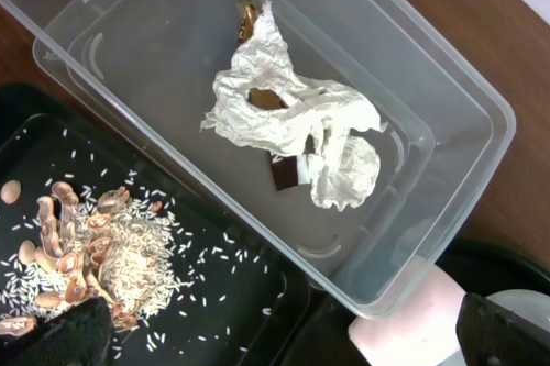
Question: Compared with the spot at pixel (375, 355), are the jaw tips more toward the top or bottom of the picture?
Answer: top

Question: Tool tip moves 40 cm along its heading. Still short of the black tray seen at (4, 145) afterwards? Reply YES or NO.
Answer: NO

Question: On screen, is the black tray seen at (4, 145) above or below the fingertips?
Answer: above

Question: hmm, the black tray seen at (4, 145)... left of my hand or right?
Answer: left

